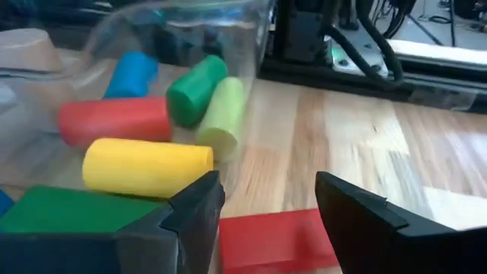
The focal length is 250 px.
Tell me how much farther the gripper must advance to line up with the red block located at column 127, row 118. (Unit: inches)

2.1 inches

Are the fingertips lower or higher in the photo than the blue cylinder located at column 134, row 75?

Lower

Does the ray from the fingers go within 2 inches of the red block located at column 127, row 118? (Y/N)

N

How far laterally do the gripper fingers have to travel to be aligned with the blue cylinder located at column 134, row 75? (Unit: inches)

Left: 3.8 inches

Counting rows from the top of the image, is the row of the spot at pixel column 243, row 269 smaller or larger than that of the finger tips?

Larger

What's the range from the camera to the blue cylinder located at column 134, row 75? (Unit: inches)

7.3 inches

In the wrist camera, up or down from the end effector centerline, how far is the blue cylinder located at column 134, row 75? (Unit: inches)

Up: 1.4 inches

